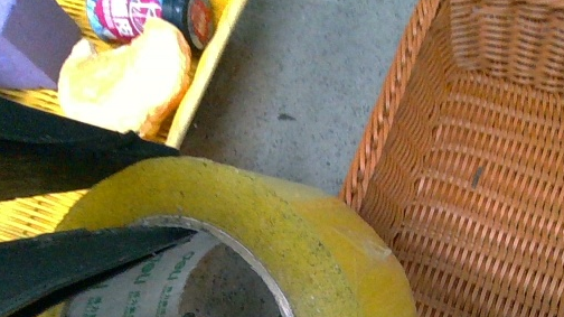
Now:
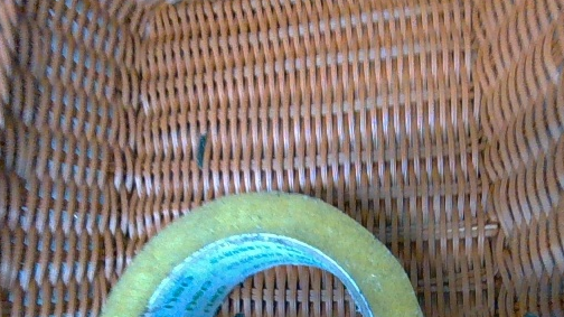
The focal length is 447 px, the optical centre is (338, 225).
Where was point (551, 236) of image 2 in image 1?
out of view
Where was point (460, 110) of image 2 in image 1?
out of view
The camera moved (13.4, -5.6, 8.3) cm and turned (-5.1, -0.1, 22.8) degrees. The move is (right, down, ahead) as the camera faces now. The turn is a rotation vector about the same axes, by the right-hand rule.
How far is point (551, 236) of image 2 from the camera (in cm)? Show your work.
In image 1: out of view, so can't triangulate
Depth by eye ≈ 15.5 cm
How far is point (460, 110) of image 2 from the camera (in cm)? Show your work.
In image 1: out of view, so can't triangulate
Depth by eye ≈ 20.2 cm
